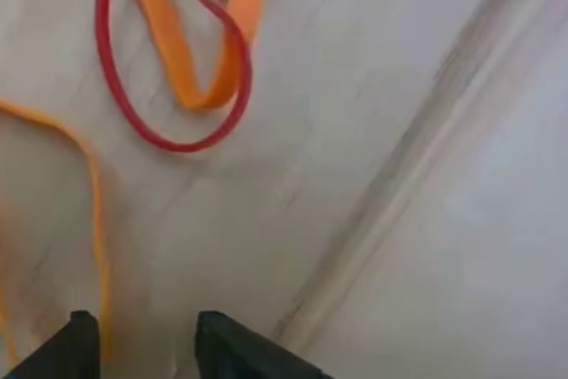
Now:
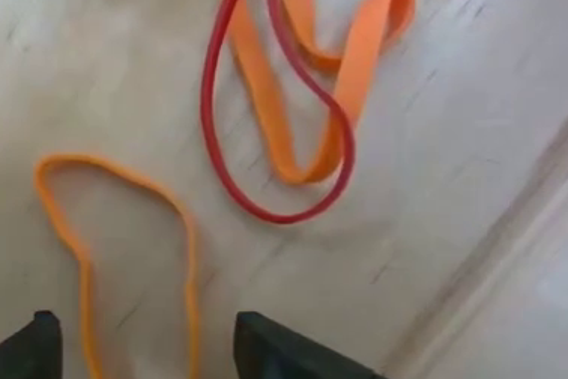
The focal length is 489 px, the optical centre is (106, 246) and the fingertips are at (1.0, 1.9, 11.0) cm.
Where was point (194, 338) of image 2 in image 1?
[105, 286]
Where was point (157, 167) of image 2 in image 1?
[57, 105]
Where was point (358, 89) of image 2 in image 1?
[251, 4]
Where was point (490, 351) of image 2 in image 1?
[400, 269]
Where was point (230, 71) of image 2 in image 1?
out of view
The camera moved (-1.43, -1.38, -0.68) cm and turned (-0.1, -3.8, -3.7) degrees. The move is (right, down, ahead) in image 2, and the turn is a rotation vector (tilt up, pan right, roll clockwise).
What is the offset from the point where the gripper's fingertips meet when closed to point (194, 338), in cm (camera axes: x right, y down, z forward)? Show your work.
Match in image 1: (105, 286)
Lens distortion: small
With the camera's turn undone = (105, 286) rotated by (0.1, 3.8, 3.7) degrees = (135, 286)
Parallax in x = 135 − 194 = -59 px
Pixels from centre = 135 − 106 = 29 px
Depth = (focal length × move right − pixels from centre × move ahead) / parallax = (489 × (-1.43) − 29 × (-0.68)) / (-59) = (-699.27 − (-19.72)) / (-59) = -679.55 / (-59) = 11.5 cm
Right of the camera = (x − centre x) × depth / focal length = (194 − 106) × 11.5 / 489 = 2.1 cm
Down from the camera = (y − centre y) × depth / focal length = (338 − 246) × 11.5 / 489 = 2.2 cm
Offset = (right, down, depth) − fingertips = (2.1, 2.2, 11.5) − (1.0, 1.9, 11.0) = (1.1, 0.3, 0.5) cm
Would the fingertips close on that exact spot? yes
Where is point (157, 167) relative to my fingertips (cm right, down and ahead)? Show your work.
Match in image 1: (57, 105)
Lens distortion: small
With the camera's turn undone = (57, 105) rotated by (0.1, 3.8, 3.7) degrees = (99, 103)
Parallax in y = 103 − 167 = -64 px
Pixels from centre = 103 − 246 = -143 px
Depth = (focal length × move down − pixels from centre × move ahead) / parallax = (489 × (-1.38) − (-143) × (-0.68)) / (-64) = (-674.82 − 97.24) / (-64) = -772.06 / (-64) = 12.1 cm
Right of the camera = (x − centre x) × depth / focal length = (157 − 106) × 12.1 / 489 = 1.3 cm
Down from the camera = (y − centre y) × depth / focal length = (167 − 246) × 12.1 / 489 = -2.0 cm
Offset = (right, down, depth) − fingertips = (1.3, -2.0, 12.1) − (1.0, 1.9, 11.0) = (0.3, -3.9, 1.1) cm
Would the fingertips close on that exact spot? no
